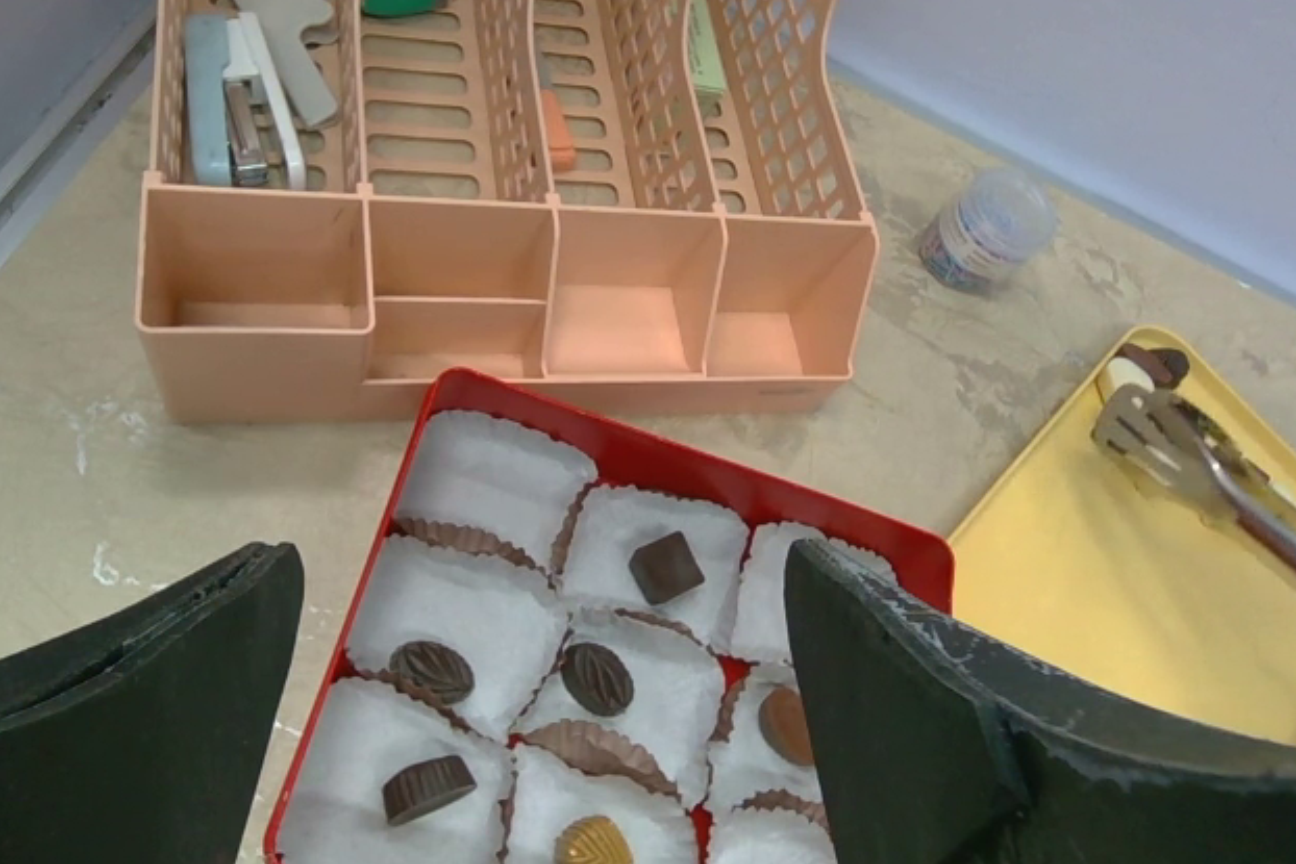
Query: Which side is the chocolate seen at <434, 781> on compared to the red box seen at <642, 463> in the image, right or left?
Result: Left
Query: Using the wrist camera's axes, express the position of the yellow tray seen at <1128, 590> relative to the small round container seen at <986, 234> as left/right, up/down and forward/back distances. (in inches)
Result: 2.7 inches right, 8.0 inches down, 1.0 inches back
Query: Looking at this image, is the small round container seen at <986, 234> narrow enough for a gripper whose fingers open to 1 inch?
Result: No
